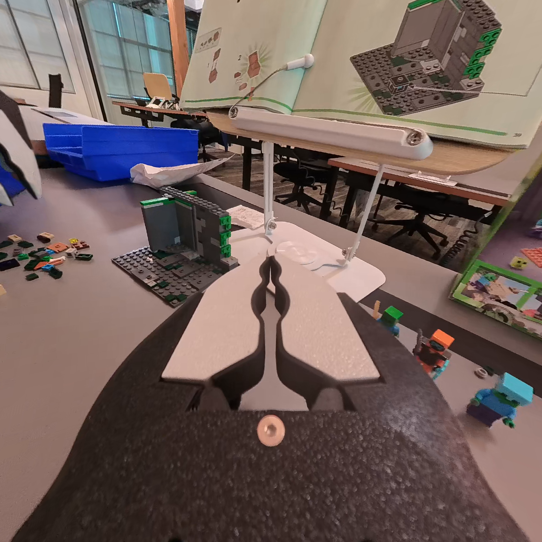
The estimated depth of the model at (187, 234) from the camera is 30.7 centimeters.
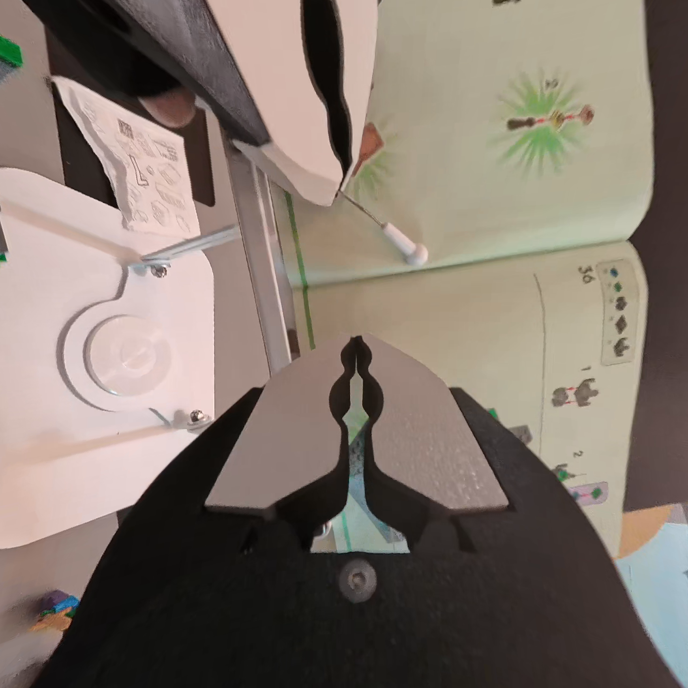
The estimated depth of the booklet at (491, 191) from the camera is 14.4 centimeters.
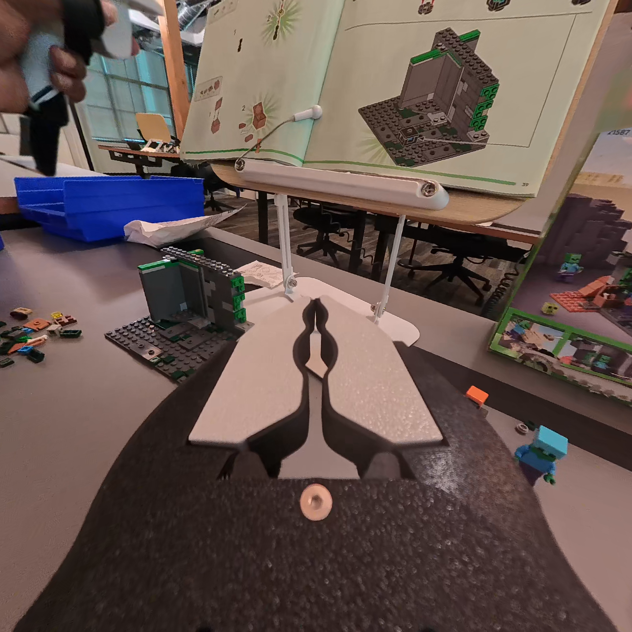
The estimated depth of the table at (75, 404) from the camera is 21.3 centimeters.
